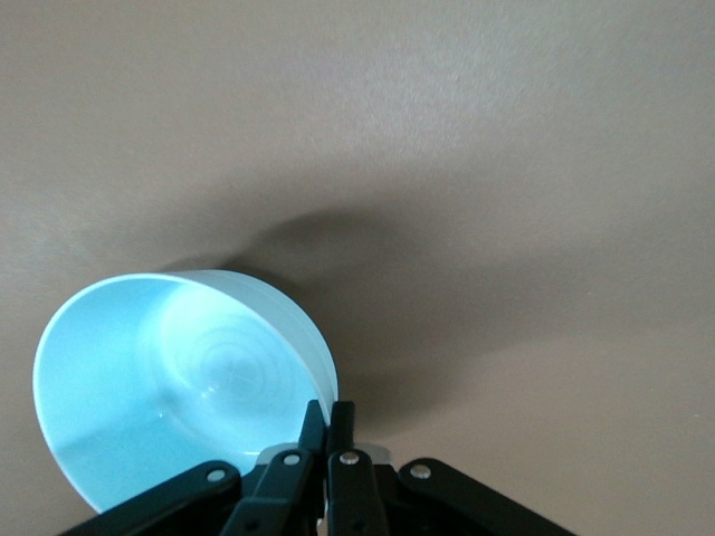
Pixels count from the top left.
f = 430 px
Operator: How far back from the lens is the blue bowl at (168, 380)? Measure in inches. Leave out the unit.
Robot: 8.0
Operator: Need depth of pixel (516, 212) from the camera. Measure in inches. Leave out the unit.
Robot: 7.3
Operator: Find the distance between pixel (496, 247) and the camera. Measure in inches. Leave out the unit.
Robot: 7.5
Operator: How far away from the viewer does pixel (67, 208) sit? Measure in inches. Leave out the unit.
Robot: 7.6
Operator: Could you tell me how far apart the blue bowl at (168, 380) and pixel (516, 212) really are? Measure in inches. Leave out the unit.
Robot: 6.9
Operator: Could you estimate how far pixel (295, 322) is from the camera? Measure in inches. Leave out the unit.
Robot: 6.6
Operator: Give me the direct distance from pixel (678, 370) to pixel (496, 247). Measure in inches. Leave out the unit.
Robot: 4.2
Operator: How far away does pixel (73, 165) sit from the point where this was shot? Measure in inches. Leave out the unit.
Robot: 7.4
